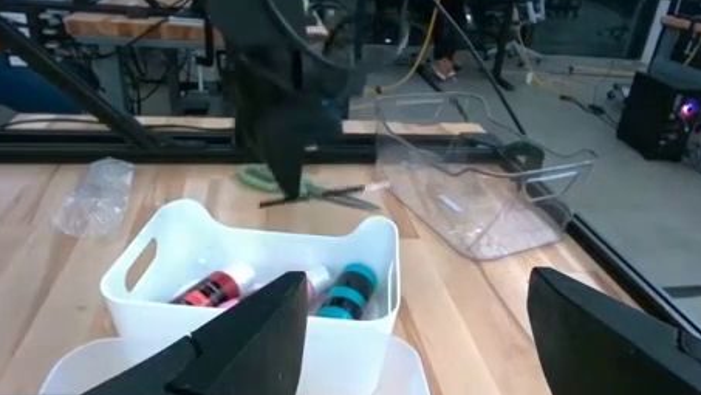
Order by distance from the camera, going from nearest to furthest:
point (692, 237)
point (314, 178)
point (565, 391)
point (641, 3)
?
point (565, 391) < point (314, 178) < point (692, 237) < point (641, 3)

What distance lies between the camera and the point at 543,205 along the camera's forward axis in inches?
20.37

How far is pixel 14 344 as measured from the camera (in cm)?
39.0

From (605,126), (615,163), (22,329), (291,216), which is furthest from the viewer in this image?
(605,126)

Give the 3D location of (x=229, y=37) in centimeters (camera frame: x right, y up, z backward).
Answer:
(-7.5, 10.0, -32.5)

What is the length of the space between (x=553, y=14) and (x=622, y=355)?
517.7 cm

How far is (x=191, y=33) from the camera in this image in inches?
62.33

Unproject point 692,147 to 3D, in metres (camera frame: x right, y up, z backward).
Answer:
(2.284, 0.332, -3.222)

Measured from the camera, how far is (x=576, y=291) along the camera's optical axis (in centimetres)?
8.9

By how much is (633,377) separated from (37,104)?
1833mm

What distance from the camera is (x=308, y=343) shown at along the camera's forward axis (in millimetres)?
321

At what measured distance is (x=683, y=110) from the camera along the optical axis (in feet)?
10.073

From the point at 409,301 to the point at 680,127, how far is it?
134.26 inches

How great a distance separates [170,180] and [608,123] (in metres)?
3.936

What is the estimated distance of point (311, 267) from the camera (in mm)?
446

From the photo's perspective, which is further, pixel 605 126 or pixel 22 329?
pixel 605 126

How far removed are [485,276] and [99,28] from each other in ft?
4.966

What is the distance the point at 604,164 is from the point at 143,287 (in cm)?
324.1

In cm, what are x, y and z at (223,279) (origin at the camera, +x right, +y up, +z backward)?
(-10.2, -6.7, -41.5)

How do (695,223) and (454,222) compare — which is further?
(695,223)

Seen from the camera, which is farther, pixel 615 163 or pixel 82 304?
pixel 615 163

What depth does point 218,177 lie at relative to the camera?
2.172 ft

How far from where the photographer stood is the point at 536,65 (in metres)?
4.746
